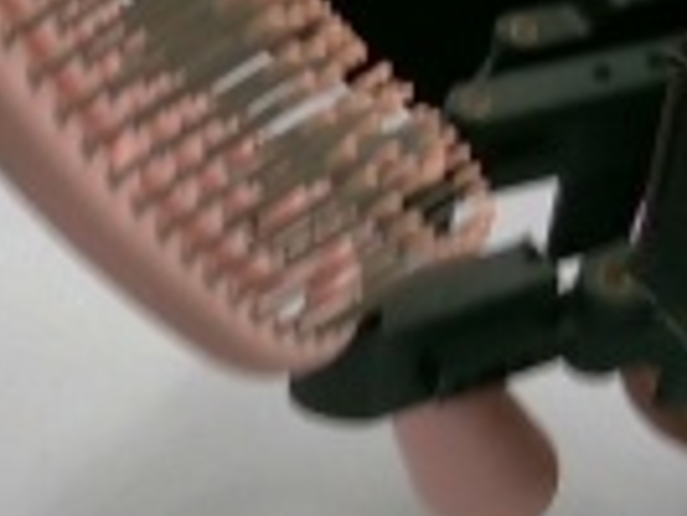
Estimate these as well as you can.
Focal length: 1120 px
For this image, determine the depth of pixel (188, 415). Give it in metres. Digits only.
0.306
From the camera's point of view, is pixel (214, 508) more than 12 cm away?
yes
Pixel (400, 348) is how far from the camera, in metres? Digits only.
0.166
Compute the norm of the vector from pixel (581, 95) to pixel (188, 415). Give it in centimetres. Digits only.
15.1
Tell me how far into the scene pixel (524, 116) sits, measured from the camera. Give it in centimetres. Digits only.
20.0
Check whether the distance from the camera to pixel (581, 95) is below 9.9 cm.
no
